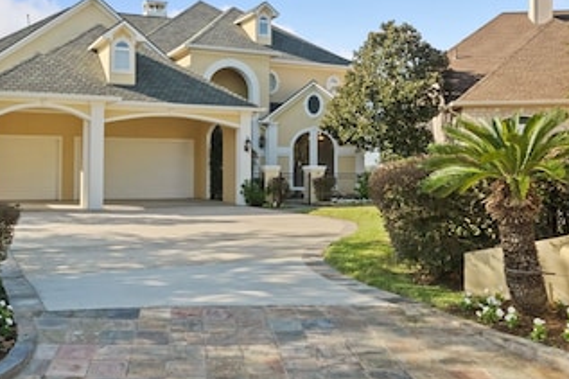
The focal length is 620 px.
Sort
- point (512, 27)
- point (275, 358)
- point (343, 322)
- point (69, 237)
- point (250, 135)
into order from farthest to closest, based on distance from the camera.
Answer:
point (512, 27)
point (250, 135)
point (69, 237)
point (343, 322)
point (275, 358)

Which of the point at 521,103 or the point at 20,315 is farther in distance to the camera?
the point at 521,103

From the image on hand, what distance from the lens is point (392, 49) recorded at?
22.8 meters

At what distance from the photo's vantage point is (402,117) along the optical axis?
22733mm

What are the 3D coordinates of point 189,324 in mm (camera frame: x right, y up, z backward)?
(-1005, -1388, -6478)

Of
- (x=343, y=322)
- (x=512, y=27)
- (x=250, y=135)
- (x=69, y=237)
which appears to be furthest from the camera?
(x=512, y=27)

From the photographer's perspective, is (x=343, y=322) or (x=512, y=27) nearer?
(x=343, y=322)

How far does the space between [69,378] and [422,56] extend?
20.4 meters

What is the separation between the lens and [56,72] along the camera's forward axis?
62.8ft

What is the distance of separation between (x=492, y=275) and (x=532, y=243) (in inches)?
36.0

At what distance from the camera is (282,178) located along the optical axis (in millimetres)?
23179

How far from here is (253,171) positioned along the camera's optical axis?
76.2 ft

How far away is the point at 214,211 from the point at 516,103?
11097 millimetres

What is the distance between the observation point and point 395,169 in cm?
844

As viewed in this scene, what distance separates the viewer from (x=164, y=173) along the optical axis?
2462 centimetres

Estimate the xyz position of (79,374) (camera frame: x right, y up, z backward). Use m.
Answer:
(-1.68, -1.51, -5.03)

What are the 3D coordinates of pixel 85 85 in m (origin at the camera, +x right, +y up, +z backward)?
(-6.42, 3.35, -19.09)

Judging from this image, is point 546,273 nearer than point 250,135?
Yes

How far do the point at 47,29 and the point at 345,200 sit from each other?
13664 mm

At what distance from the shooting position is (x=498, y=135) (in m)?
6.81

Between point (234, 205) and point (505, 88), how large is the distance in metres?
10.5

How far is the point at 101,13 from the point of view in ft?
81.9

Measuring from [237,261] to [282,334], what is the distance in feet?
13.2
